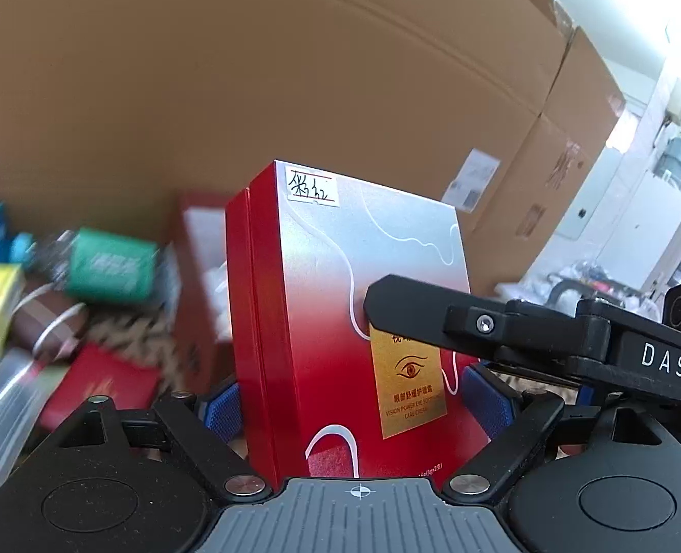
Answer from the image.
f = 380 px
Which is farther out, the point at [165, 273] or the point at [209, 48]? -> point at [165, 273]
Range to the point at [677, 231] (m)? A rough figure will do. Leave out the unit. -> 0.89
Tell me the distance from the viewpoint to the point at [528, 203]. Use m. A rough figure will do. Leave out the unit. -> 0.63
